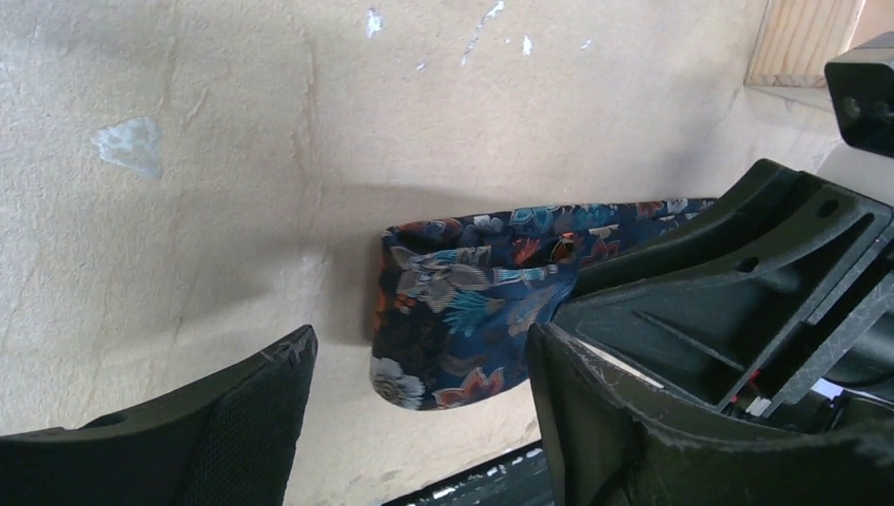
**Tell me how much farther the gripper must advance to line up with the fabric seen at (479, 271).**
2.0 cm from the fingertips.

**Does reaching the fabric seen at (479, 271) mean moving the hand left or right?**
The fabric seen at (479, 271)? right.

